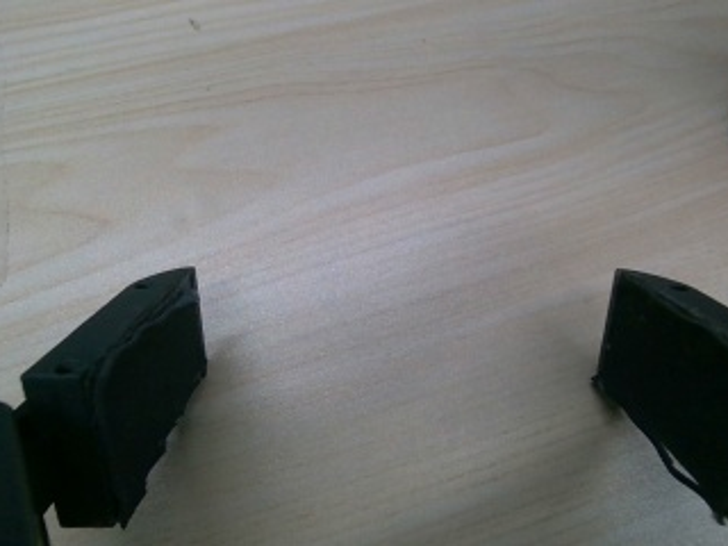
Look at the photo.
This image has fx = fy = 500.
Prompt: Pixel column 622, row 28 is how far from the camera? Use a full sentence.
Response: Seen from the camera, pixel column 622, row 28 lies at a depth of 0.157 meters.

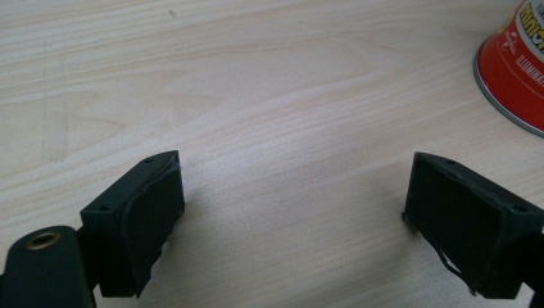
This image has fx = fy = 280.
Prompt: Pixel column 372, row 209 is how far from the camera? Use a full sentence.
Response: Seen from the camera, pixel column 372, row 209 lies at a depth of 0.105 meters.

